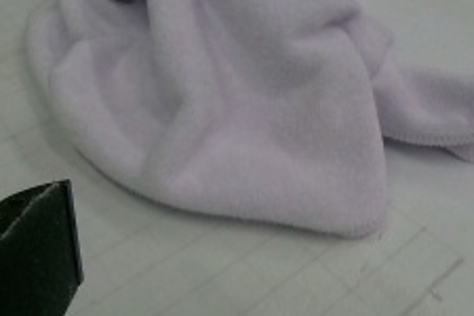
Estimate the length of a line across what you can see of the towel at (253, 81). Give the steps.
True size ≈ 27.5 cm
Edge pixels: (36, 19), (472, 145)
Apparent size = √((472 - 36)² + (145 - 19)²) = 454 px
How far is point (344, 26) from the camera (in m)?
0.21
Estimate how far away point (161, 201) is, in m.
0.20
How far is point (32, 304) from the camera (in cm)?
7.7
